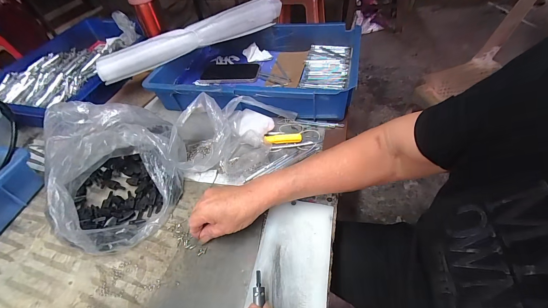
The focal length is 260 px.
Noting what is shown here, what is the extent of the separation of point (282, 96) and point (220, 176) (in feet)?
0.59

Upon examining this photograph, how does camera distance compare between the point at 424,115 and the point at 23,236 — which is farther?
the point at 23,236

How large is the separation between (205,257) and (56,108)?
0.32m

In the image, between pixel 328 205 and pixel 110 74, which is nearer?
pixel 328 205

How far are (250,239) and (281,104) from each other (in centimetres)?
24.8

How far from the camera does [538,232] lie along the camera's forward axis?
0.566 feet

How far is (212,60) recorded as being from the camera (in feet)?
2.35

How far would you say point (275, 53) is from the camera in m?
0.69

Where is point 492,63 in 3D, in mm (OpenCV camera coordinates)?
(739, -306, 882)

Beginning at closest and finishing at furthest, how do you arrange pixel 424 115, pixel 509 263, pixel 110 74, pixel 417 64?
pixel 509 263 → pixel 424 115 → pixel 110 74 → pixel 417 64

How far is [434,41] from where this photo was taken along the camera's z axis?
158.8 cm

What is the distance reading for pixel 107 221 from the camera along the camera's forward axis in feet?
1.28

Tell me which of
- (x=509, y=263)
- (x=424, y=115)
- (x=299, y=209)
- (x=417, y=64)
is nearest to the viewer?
(x=509, y=263)

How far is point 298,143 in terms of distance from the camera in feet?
1.55

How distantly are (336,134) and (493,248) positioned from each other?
31.0 cm

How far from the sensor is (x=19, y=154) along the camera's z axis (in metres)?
0.41

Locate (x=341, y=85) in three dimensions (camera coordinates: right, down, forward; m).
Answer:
(0.143, -0.145, 0.548)

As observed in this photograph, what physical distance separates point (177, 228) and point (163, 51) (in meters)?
0.38

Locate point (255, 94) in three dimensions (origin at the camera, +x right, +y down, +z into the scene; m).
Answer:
(-0.034, -0.109, 0.480)

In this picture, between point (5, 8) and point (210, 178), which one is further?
point (5, 8)

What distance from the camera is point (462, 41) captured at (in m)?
1.60

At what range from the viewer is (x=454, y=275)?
22.4 centimetres

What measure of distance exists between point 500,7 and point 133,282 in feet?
7.61
